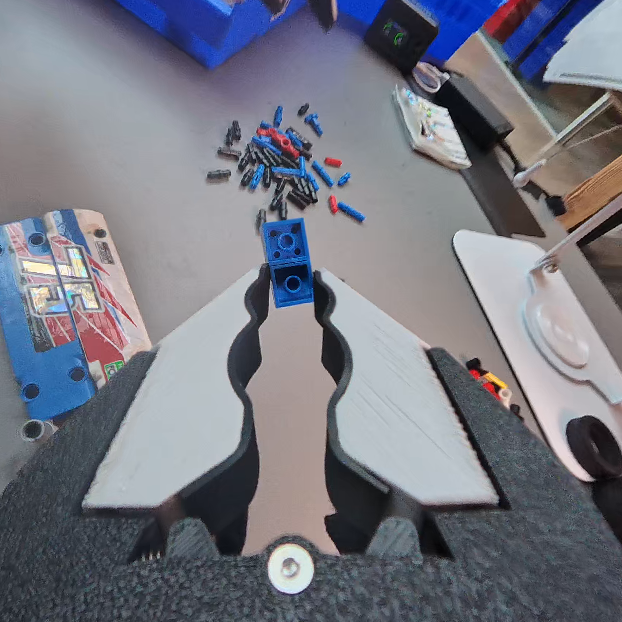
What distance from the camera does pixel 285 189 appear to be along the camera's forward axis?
0.955 feet

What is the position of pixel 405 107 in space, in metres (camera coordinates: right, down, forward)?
(0.104, -0.229, 0.452)

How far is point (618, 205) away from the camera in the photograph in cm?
32.4

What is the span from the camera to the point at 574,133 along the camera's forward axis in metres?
3.611

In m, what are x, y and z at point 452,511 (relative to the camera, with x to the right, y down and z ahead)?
(0.022, 0.031, 0.064)

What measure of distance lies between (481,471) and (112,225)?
8.04 inches

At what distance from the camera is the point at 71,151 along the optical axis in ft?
0.705

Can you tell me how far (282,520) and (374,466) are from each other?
0.128 metres

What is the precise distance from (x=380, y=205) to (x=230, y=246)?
6.28 inches

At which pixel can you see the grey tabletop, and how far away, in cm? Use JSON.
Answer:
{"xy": [76, 123], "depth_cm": 22.5}

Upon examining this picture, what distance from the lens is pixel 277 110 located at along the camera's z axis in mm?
331

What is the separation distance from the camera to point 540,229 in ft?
1.629

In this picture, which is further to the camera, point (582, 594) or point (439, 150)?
point (439, 150)

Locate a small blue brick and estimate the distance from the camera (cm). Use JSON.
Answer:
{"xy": [289, 264], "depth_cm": 14.5}

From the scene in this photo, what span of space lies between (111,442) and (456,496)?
0.196 ft

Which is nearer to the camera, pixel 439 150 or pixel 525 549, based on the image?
pixel 525 549

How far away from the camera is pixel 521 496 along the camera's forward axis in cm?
6.6

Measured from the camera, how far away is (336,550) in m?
0.183
